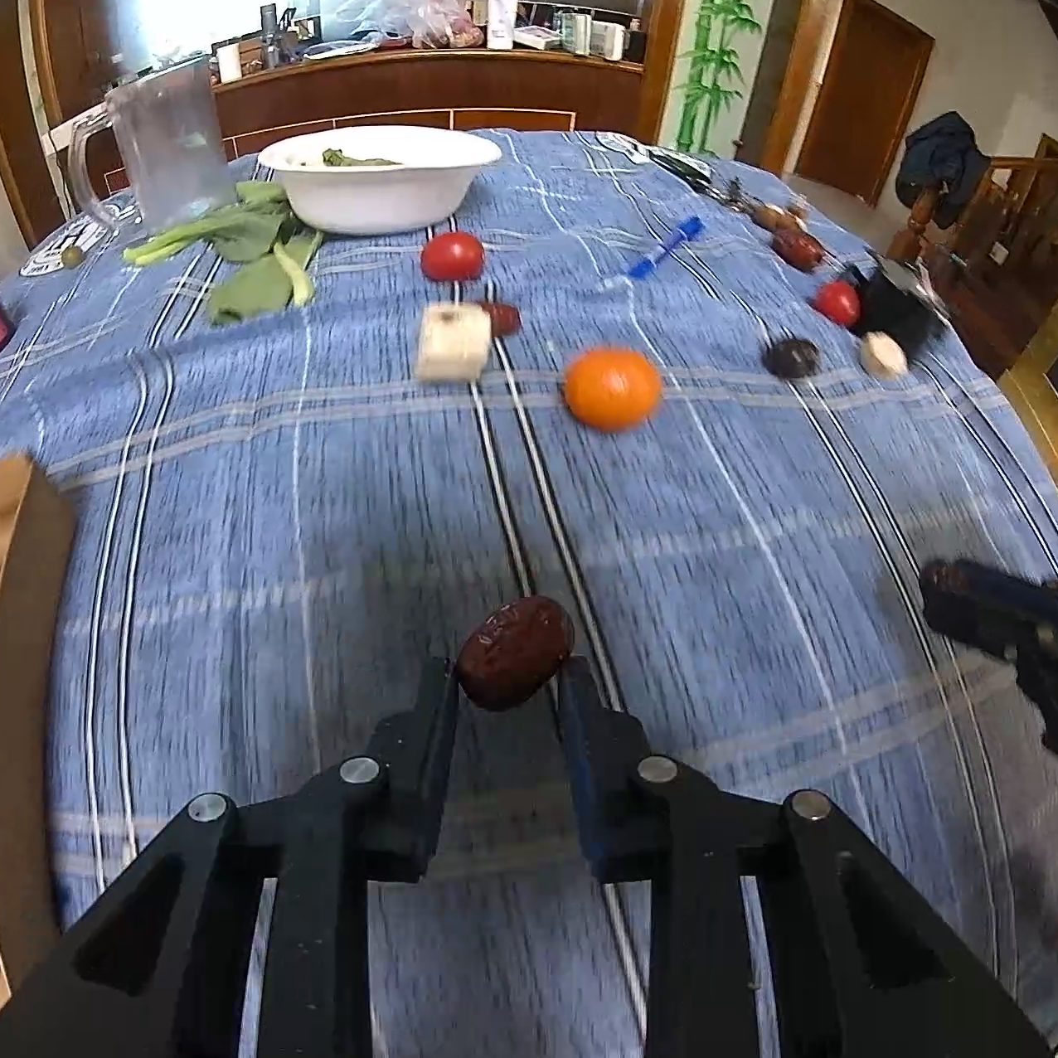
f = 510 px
the small dark date seen at [521, 644] span across: 2.0 cm
the small dark date seen at [521, 644] measured length: 3.1 cm
